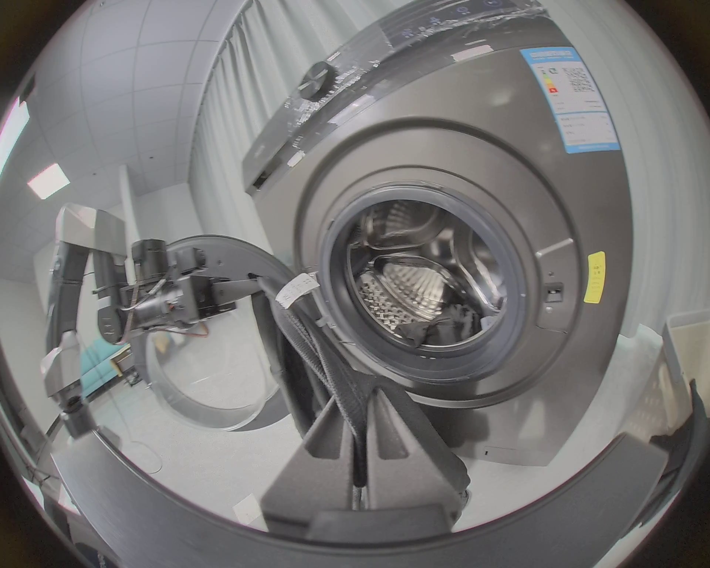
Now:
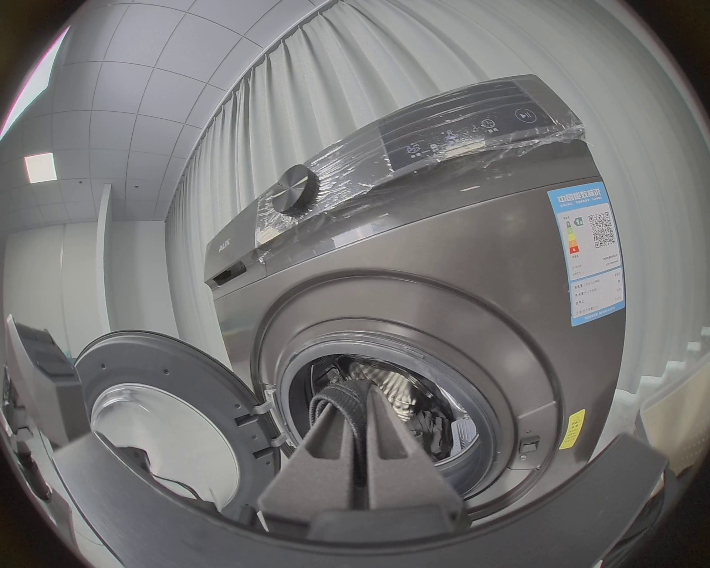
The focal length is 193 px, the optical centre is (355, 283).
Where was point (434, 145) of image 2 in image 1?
[422, 27]
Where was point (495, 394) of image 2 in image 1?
[510, 223]
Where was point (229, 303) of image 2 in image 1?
[269, 199]
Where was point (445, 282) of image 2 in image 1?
[448, 120]
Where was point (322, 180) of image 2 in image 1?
[338, 69]
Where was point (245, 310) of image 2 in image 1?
[285, 198]
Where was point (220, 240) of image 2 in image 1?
[255, 149]
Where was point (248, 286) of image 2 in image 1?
[286, 174]
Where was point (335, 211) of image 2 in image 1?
[353, 86]
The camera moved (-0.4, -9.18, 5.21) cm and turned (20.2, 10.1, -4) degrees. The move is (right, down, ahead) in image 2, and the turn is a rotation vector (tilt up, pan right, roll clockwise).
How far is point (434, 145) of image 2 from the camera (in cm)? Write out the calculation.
Match in image 1: (422, 27)
Lens distortion: too large to triangulate
Depth ≈ 13.0 cm
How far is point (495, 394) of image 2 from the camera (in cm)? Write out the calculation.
Match in image 1: (510, 223)
Lens distortion: too large to triangulate
Depth ≈ 14.0 cm
